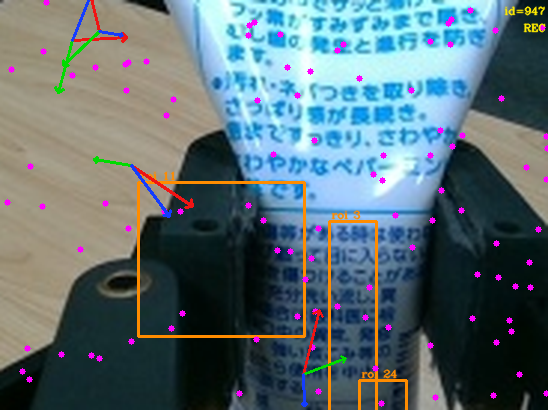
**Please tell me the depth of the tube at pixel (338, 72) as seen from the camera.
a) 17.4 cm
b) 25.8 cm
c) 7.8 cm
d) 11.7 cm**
c

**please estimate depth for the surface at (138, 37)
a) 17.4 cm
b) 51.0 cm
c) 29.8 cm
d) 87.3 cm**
b

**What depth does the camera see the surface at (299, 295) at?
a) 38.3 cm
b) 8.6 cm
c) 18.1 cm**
b

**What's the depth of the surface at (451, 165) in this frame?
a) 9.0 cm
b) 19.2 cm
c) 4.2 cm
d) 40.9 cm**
a

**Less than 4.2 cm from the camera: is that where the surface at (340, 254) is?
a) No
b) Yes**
a

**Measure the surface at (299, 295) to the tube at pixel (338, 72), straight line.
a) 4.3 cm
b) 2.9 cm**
b

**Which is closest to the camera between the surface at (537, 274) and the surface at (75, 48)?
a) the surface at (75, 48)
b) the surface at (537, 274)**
b

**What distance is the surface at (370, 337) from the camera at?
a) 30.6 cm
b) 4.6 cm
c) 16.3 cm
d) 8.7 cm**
d

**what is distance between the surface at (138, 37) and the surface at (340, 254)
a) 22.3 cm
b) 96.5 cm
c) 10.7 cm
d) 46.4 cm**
d

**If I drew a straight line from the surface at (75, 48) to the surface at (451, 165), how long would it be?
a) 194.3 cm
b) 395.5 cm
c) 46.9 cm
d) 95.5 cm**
c

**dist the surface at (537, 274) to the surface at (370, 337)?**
2.3 cm

